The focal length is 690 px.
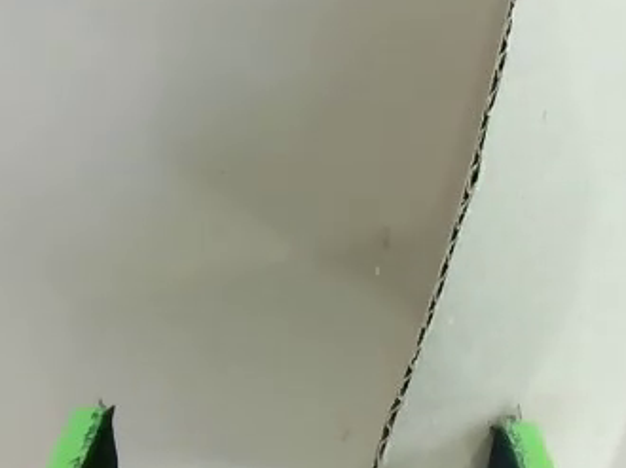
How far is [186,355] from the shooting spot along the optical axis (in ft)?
0.930

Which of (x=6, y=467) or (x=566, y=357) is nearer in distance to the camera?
(x=566, y=357)

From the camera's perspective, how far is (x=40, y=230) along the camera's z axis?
0.264 metres

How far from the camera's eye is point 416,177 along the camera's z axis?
285 mm

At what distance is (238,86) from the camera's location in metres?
0.267

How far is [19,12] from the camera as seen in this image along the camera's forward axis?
0.808ft

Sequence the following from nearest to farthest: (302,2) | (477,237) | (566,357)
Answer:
(477,237), (566,357), (302,2)

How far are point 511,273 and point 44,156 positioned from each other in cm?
19.5

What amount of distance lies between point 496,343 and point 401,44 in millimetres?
166

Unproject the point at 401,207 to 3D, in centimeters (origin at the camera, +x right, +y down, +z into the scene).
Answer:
(3.7, -1.1, 28.6)

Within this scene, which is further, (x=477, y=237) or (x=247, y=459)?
(x=247, y=459)

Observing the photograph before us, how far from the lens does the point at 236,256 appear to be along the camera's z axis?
279 millimetres

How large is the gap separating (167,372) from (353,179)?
0.113 meters

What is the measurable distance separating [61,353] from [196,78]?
0.419 ft

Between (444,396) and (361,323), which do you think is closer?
(444,396)

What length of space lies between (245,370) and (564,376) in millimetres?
162

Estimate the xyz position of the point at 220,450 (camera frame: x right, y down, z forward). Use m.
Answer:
(-0.040, 0.096, 0.294)

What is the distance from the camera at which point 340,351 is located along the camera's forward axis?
294 mm

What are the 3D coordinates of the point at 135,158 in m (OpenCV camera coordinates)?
(-0.070, -0.030, 0.265)

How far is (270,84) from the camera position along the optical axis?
0.268 meters

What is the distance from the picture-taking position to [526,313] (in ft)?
0.471

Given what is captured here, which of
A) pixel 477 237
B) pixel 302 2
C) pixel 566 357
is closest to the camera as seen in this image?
pixel 477 237

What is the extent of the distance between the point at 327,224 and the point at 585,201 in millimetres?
150
